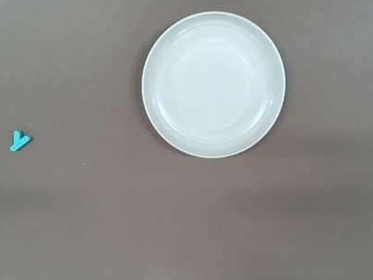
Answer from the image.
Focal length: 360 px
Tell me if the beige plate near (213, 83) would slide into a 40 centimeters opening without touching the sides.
yes
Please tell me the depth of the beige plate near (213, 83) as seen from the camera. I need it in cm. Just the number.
50
